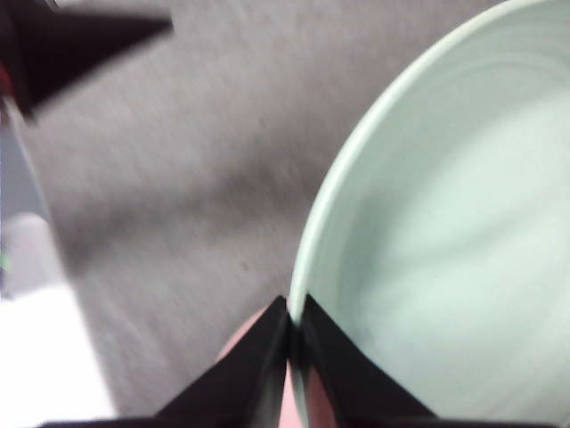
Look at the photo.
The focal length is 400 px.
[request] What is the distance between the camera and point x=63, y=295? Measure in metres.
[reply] 0.384
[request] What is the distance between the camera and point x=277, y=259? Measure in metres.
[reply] 0.397
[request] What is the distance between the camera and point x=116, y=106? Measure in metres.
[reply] 0.484
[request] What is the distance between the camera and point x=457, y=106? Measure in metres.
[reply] 0.137
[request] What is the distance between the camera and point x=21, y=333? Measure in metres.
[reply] 0.368
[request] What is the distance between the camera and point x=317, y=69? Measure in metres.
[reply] 0.506
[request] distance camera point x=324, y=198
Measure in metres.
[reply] 0.103
